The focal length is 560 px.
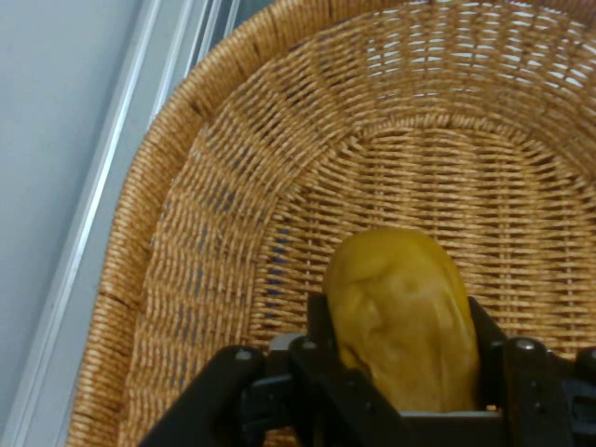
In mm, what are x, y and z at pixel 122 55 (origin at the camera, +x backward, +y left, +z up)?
(-455, 141, 134)

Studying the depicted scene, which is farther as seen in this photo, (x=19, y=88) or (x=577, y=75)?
(x=19, y=88)

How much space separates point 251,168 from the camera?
0.288 metres

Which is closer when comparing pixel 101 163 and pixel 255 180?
pixel 255 180

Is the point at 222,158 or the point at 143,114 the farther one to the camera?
the point at 143,114

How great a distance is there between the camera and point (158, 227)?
0.255 meters

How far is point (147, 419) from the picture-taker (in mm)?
238

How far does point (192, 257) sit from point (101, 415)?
0.079 meters

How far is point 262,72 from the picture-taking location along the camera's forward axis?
0.271 m

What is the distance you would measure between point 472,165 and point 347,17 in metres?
0.095

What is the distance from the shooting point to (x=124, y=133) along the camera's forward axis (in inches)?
17.07

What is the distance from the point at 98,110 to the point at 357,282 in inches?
13.40

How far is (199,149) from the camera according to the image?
0.269 metres

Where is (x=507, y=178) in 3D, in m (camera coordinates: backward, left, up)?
(-0.279, -0.102, 0.022)

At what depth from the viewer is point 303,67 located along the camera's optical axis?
278mm

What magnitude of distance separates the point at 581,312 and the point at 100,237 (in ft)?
1.033

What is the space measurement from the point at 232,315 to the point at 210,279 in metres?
0.020

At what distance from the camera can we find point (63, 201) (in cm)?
41.2

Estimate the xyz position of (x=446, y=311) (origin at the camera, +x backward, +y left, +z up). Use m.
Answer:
(-0.150, -0.039, -0.024)

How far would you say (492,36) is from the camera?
0.273 metres

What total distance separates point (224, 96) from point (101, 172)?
0.634 ft
